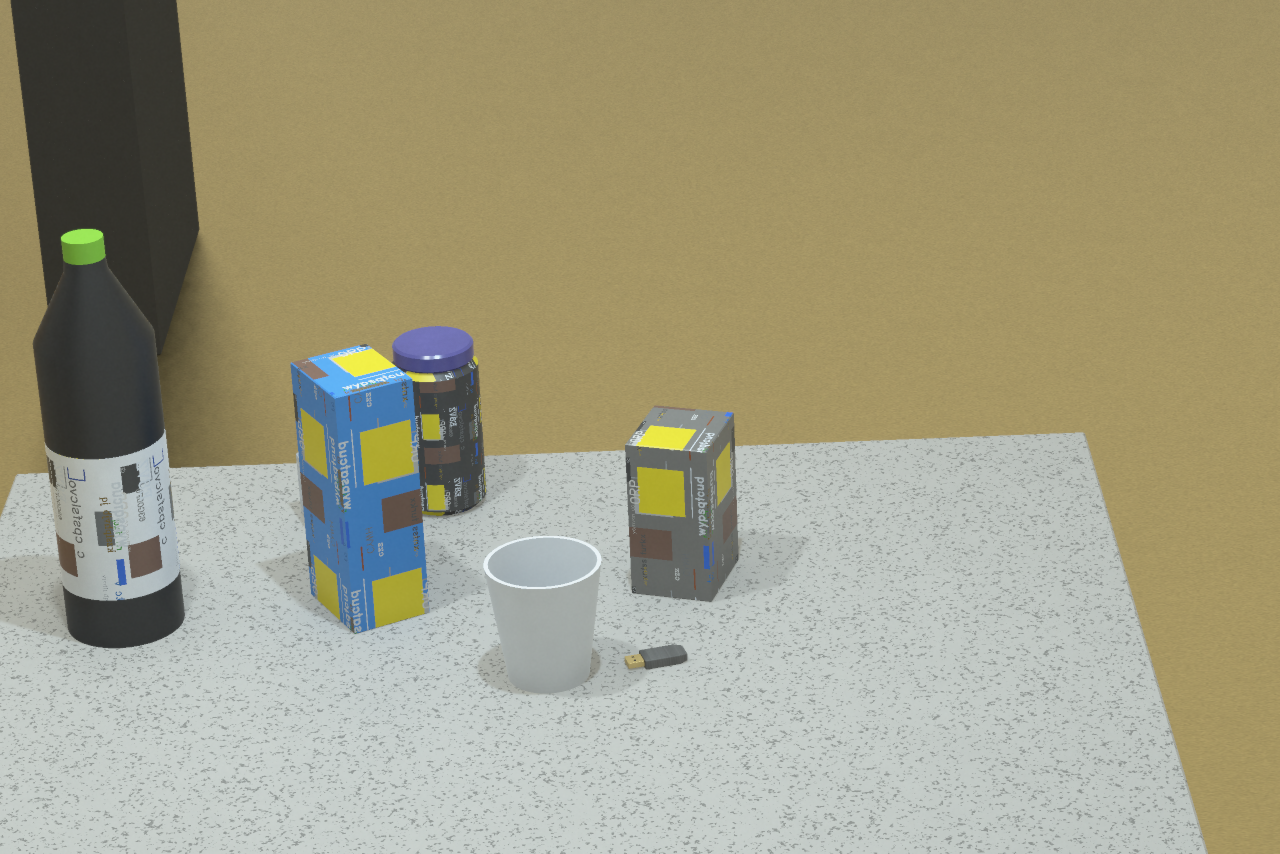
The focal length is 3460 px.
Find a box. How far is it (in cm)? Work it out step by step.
Location: (360, 487)
Edges: (349, 348), (374, 628)
Span in pixels = sqrt((374 - 349)^2 + (628 - 348)^2) = 281 px
True span ≈ 21.0 cm
Distance = focal length * true span / span in pixels = 3460 * 21.0 / 281 = 258.6 cm
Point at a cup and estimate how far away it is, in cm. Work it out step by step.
Location: (545, 609)
Edges: (542, 536), (542, 692)
Span in pixels = 692 - 536 = 156 px
True span ≈ 11.5 cm
Distance = focal length * true span / span in pixels = 3460 * 11.5 / 156 = 255.1 cm
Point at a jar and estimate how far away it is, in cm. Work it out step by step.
Location: (445, 416)
Edges: (428, 327), (464, 510)
Span in pixels = sqrt((464 - 428)^2 + (510 - 327)^2) = 187 px
True span ≈ 14.9 cm
Distance = focal length * true span / span in pixels = 3460 * 14.9 / 187 = 275.7 cm
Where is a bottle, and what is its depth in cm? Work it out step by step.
Location: (107, 456)
Edges: (81, 229), (127, 647)
Span in pixels = sqrt((127 - 81)^2 + (647 - 229)^2) = 421 px
True span ≈ 31.9 cm
Distance = focal length * true span / span in pixels = 3460 * 31.9 / 421 = 262.2 cm
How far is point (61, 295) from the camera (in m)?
2.480
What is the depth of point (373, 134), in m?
5.710
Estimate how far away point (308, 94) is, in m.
5.910
